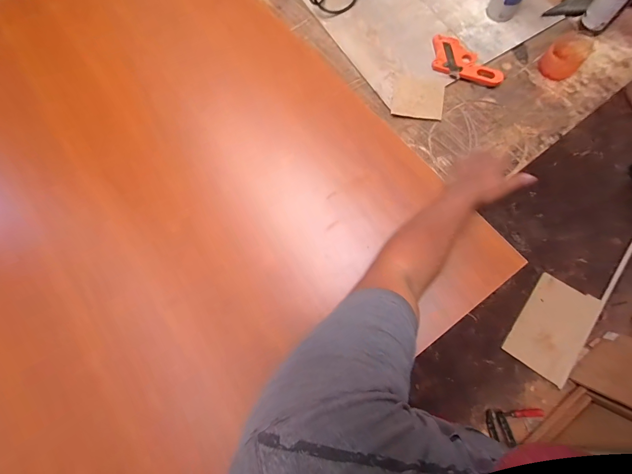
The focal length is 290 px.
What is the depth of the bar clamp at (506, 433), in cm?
114.5
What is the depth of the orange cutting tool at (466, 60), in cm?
68.5
